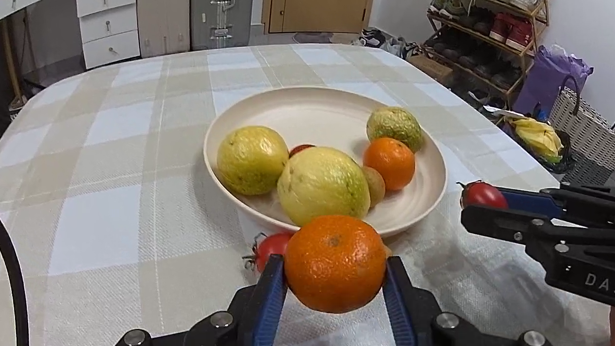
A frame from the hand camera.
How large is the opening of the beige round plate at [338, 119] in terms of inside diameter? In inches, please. roughly 7.5 inches
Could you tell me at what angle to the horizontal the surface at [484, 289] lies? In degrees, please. roughly 0 degrees
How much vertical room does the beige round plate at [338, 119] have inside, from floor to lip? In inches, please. roughly 0.9 inches
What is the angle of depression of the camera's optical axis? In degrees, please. roughly 40 degrees
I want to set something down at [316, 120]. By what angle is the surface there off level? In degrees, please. roughly 4 degrees
